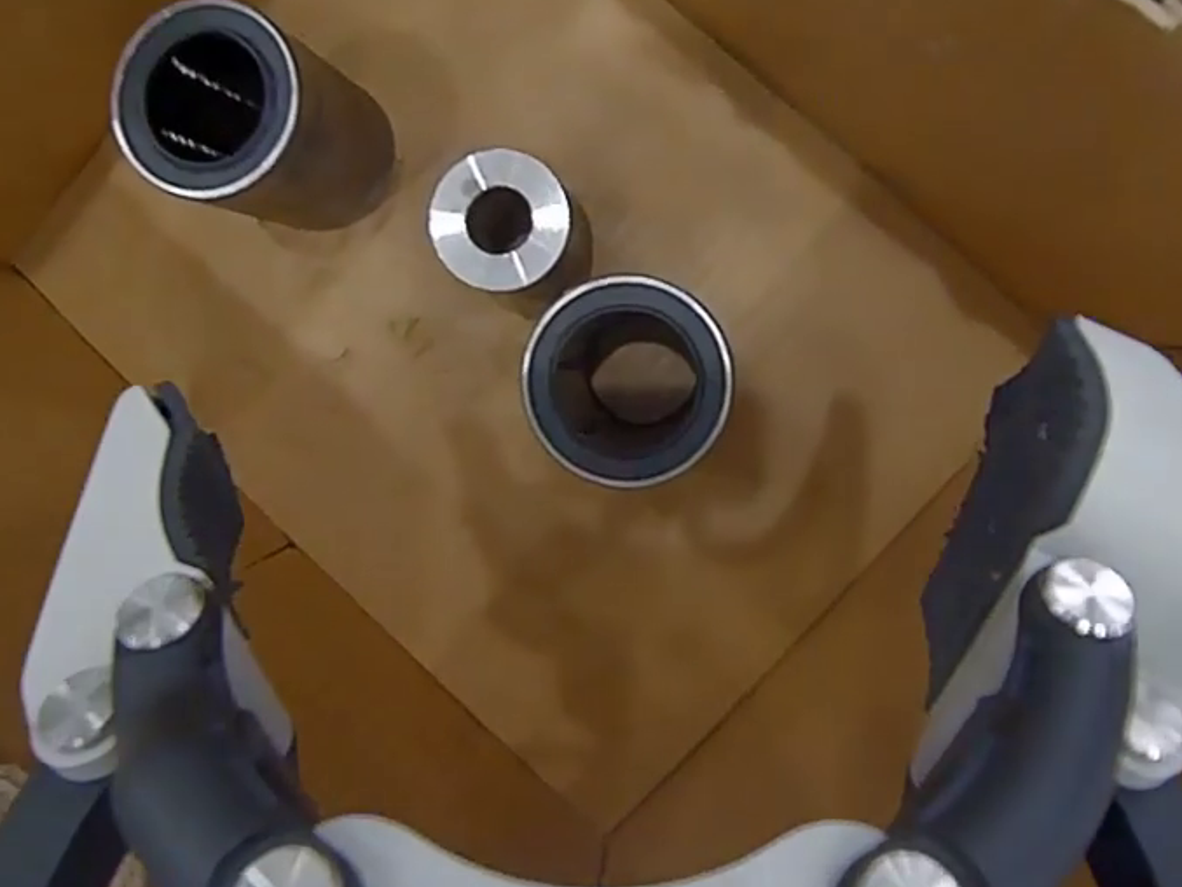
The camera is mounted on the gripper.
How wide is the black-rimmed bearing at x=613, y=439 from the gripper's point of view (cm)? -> About 5.0 centimeters
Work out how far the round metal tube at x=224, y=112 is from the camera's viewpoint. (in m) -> About 0.231 meters
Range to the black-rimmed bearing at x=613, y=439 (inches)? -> About 8.6 inches
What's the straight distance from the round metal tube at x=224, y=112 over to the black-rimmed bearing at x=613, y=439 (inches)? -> About 5.6 inches
